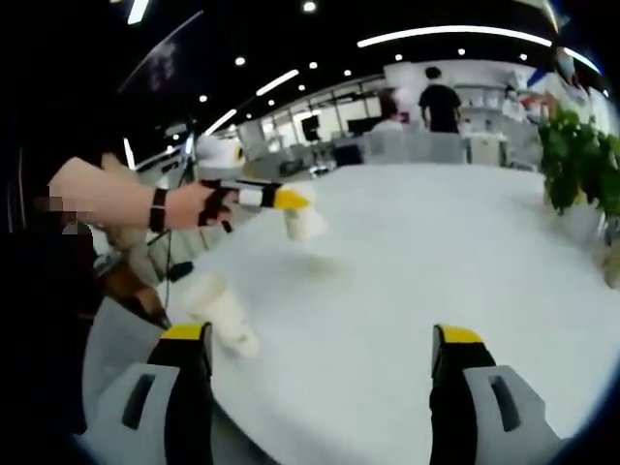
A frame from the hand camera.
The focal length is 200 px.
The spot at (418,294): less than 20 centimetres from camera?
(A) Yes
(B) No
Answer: (B) No
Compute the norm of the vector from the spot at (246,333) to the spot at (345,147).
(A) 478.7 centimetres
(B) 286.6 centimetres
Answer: (A) 478.7 centimetres
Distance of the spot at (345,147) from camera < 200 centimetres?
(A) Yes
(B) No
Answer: (B) No
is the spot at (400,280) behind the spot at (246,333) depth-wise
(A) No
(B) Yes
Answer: (B) Yes
